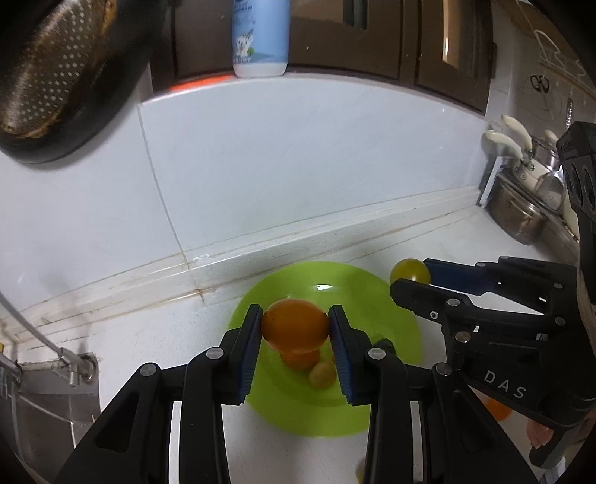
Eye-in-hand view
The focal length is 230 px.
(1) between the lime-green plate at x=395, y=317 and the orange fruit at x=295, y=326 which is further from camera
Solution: The lime-green plate is further away.
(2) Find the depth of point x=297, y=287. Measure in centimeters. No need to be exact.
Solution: 29 centimeters or so.
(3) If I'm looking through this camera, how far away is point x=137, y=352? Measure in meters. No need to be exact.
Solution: 0.22 meters or so.
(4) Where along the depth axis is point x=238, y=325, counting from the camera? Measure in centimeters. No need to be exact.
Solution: 24 centimeters or so.
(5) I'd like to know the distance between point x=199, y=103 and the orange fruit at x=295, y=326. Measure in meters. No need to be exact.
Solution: Best guess: 0.20 meters.
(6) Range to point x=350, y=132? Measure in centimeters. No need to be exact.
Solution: Point x=350, y=132 sits about 25 centimeters away.
